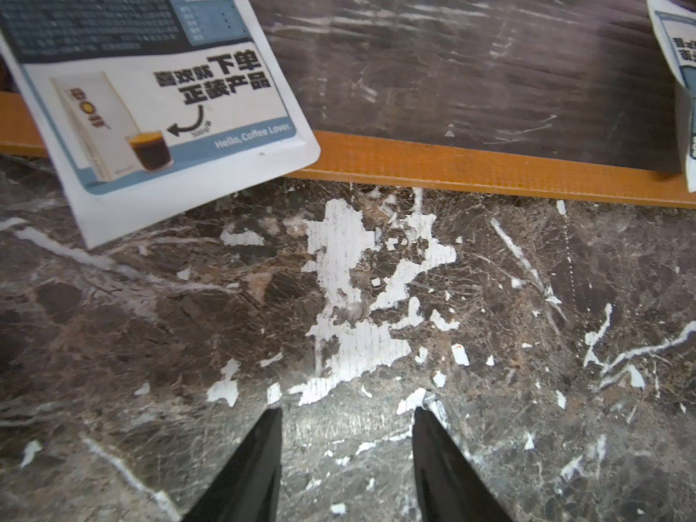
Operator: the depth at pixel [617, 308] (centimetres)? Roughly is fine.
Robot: 21 cm
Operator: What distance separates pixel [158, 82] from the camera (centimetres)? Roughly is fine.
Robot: 11 cm
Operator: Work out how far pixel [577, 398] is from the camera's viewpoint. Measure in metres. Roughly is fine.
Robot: 0.20 m
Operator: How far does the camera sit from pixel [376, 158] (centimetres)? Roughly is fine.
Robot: 14 cm
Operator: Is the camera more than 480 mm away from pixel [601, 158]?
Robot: No
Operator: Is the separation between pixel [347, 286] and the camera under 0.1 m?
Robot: No
